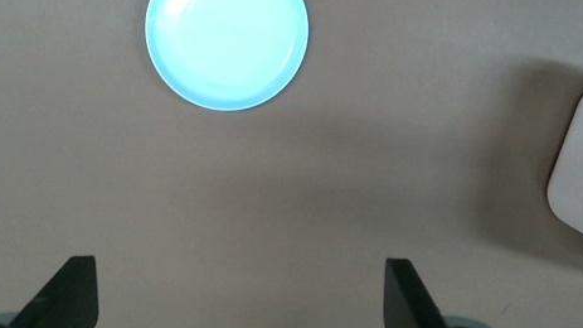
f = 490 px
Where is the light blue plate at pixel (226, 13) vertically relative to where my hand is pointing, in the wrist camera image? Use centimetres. Up 12.8 cm.
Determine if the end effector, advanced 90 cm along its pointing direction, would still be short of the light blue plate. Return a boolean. False
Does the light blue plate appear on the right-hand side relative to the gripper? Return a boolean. False
